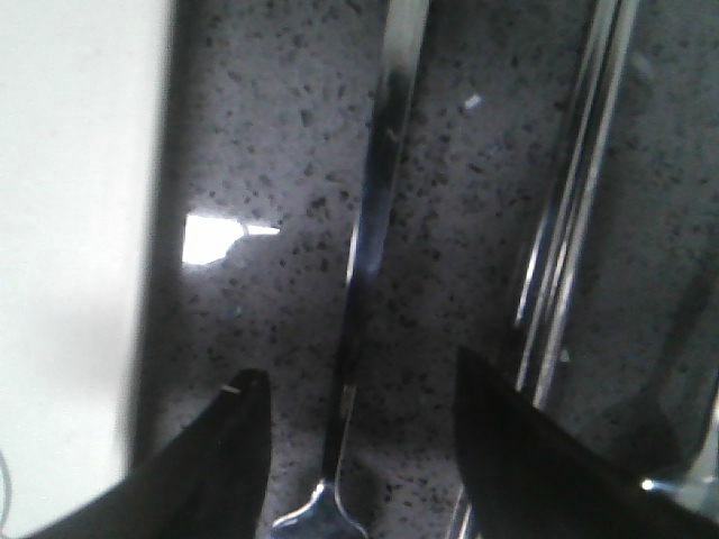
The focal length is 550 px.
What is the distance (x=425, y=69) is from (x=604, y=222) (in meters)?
0.055

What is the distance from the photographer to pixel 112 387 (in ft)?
0.435

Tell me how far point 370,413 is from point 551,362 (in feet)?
0.153

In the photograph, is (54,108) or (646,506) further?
(54,108)

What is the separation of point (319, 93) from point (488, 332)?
6.9 centimetres

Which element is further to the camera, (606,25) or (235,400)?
(606,25)

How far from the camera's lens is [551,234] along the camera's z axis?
0.130 meters

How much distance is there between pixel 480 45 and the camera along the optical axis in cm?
12.0

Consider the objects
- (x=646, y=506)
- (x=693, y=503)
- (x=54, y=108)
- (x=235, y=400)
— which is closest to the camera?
(x=646, y=506)

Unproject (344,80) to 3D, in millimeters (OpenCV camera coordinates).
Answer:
(-3, -38, 121)

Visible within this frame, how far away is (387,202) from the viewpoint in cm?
12.7

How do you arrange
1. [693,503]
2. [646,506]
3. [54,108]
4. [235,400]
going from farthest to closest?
[693,503]
[54,108]
[235,400]
[646,506]

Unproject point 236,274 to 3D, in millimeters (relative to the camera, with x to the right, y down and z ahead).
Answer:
(-28, 4, 129)

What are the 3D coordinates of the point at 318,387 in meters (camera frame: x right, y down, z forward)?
(-0.009, 0.032, 0.137)

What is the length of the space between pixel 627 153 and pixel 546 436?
0.245ft

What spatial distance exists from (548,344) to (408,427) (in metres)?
0.041

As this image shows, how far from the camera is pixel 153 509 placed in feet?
0.221

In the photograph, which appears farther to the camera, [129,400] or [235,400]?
[129,400]

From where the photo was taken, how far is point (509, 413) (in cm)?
9.0

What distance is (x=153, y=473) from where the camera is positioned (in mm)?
76

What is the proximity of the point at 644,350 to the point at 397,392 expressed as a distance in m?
0.062

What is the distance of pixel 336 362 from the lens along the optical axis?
0.444 feet

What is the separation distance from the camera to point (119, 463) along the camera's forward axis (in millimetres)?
135
